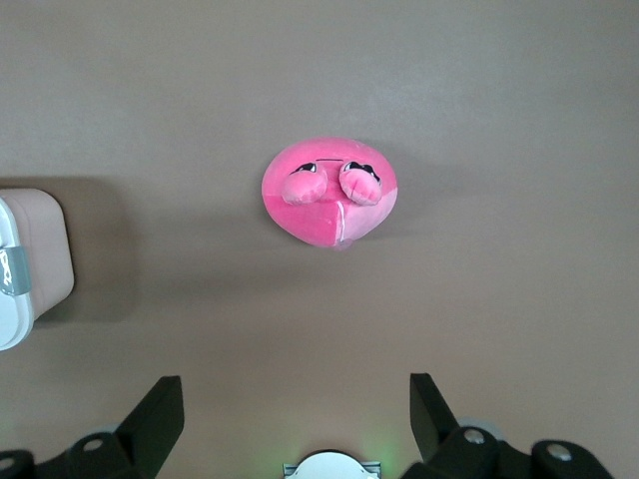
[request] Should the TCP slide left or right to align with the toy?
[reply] Horizontally, the toy is offset from the gripper to the right.
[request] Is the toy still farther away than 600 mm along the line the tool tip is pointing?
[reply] No
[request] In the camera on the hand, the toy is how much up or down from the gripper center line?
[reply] In end-effector coordinates, the vertical delta from the gripper's pointing axis to the toy is 83 mm up.
